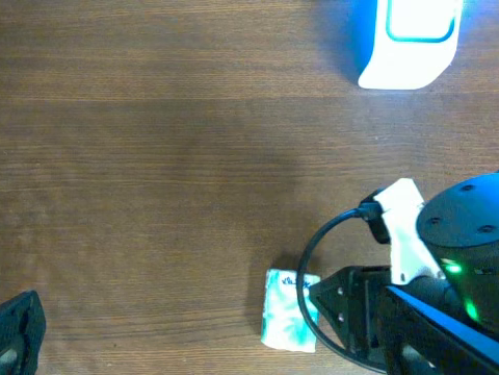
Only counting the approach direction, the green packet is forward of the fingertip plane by 168 millimeters.
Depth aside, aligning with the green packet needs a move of 77 millimeters right and 208 millimeters down.
